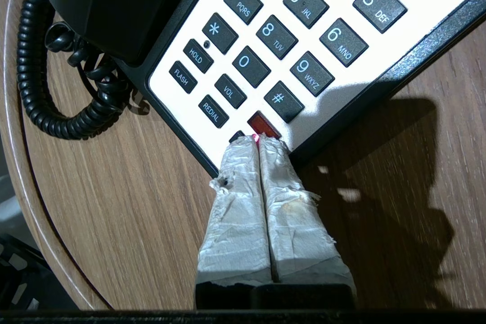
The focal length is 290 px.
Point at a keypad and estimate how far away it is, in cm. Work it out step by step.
Position in the image: (345, 44)
Endpoints: (328, 27), (357, 56)
Size in pixels = sqrt((357 - 328)**2 + (56 - 27)**2) = 41 px
Real size ~ 1.6 cm
Depth = focal length * real size / size in pixels = 290 * 1.6 / 41 = 11.3 cm
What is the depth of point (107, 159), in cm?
20.5
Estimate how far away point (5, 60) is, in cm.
22.6
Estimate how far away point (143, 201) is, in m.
0.200
